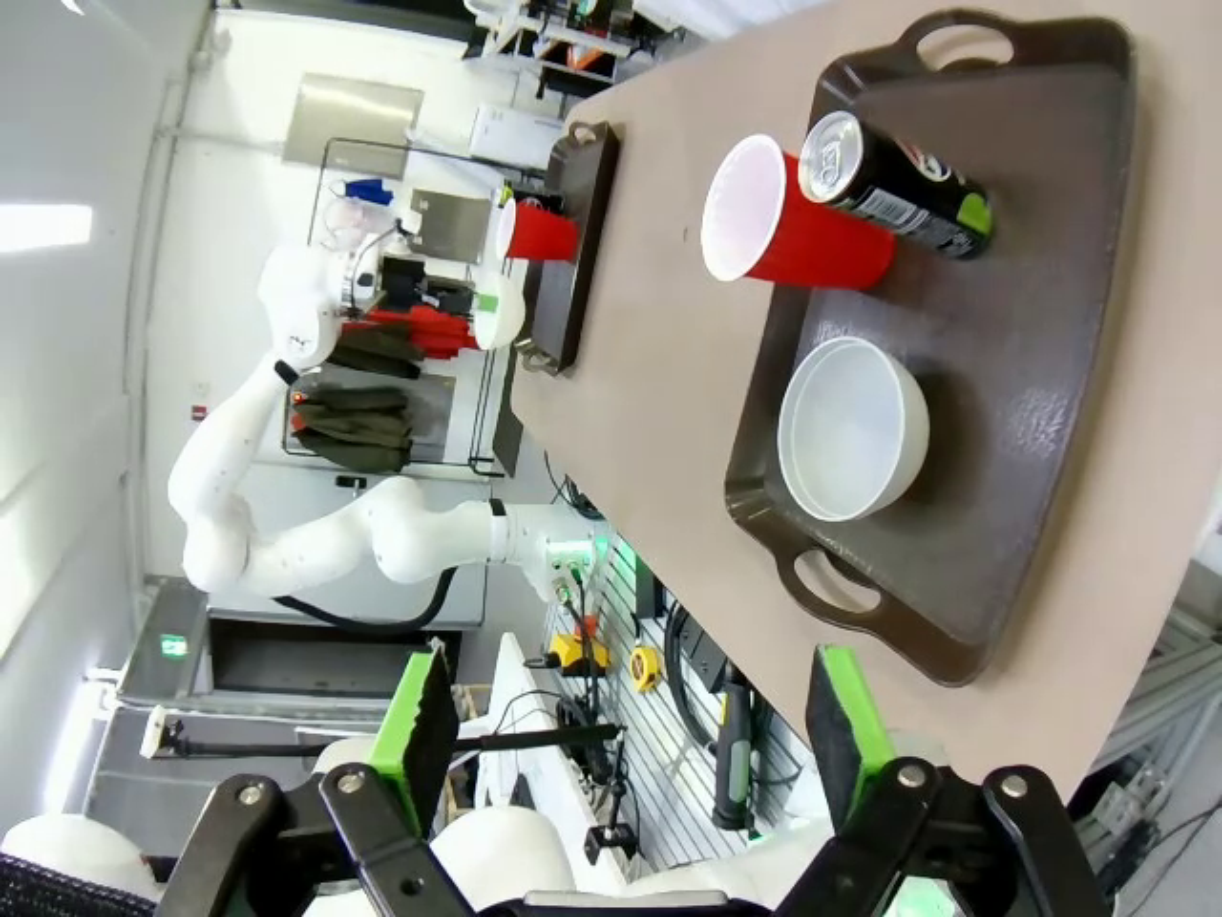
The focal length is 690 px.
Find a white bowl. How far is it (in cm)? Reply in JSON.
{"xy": [854, 411], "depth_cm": 44.5}
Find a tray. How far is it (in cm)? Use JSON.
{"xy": [995, 333], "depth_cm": 35.7}
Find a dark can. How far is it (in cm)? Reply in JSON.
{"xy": [854, 170], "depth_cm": 30.9}
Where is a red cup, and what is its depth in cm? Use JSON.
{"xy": [531, 234], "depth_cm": 99.9}
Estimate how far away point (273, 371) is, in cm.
94.3
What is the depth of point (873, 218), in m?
0.34
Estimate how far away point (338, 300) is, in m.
0.92
